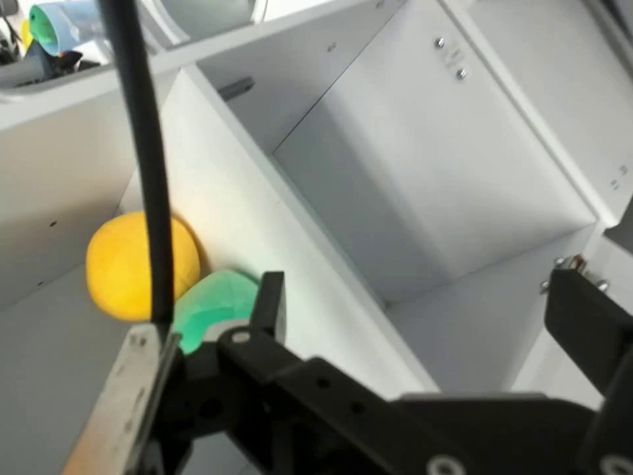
Looking through the camera, pixel (457,237) is about 480 millimeters away.
The camera sees pixel (169,159) at a depth of 286 millimeters.
The image puts pixel (72,278) at a depth of 444 millimeters.
